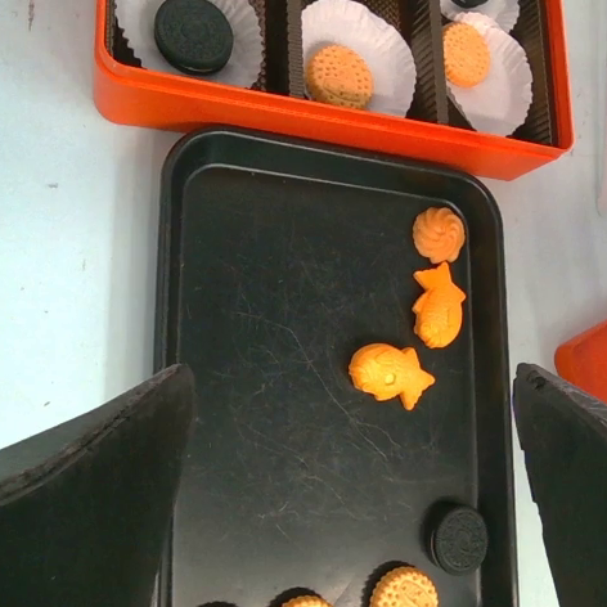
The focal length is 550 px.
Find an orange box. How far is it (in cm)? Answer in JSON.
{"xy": [153, 99], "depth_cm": 28.9}
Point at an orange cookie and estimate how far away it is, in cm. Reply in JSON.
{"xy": [338, 73], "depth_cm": 36.8}
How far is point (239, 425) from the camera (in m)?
0.33
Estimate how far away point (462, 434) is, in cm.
39.8
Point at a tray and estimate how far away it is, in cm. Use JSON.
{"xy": [320, 468], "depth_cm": 34.7}
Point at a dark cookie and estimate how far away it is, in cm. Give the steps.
Pixel: (194, 37)
Edge pixels: (154, 37), (233, 37)
Apparent size = 233 − 154 = 79 px
True size ≈ 4.6 cm
Distance = focal length × true size ÷ apparent size = 550 × 4.6 ÷ 79 = 32.0 cm
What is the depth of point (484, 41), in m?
0.43
